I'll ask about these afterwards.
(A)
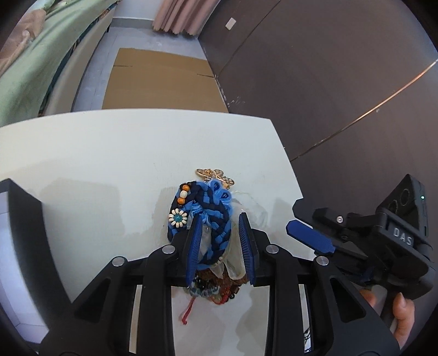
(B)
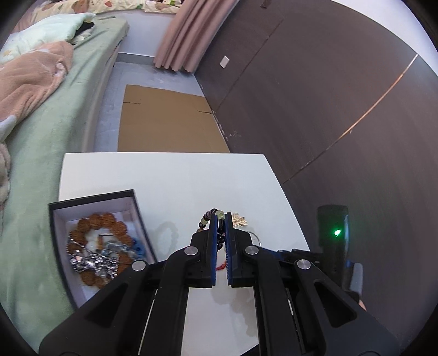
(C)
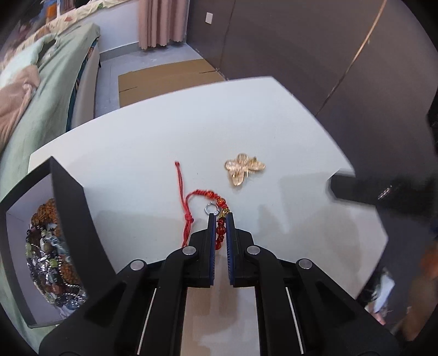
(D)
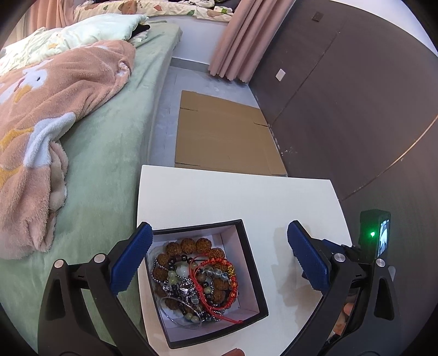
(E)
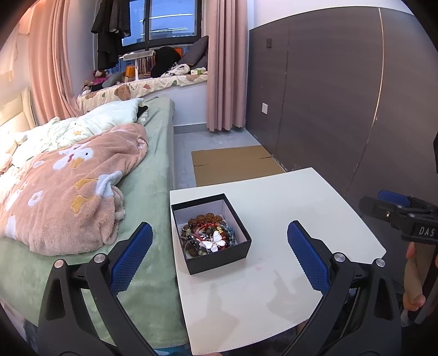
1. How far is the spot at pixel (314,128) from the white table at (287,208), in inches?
29.4
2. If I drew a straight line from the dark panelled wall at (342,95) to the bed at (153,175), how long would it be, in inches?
36.0
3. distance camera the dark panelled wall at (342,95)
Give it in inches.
23.9
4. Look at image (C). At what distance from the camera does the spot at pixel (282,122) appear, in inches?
8.6
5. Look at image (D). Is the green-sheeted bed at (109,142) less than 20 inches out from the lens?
Yep.
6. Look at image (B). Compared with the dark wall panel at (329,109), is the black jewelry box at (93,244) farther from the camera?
Nope.
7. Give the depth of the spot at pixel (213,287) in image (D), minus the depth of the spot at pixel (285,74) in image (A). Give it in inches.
-17.6
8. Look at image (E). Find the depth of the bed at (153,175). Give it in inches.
18.8
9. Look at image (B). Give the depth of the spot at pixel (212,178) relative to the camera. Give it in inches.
12.2
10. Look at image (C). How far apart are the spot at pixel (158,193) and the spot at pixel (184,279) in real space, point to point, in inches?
4.0
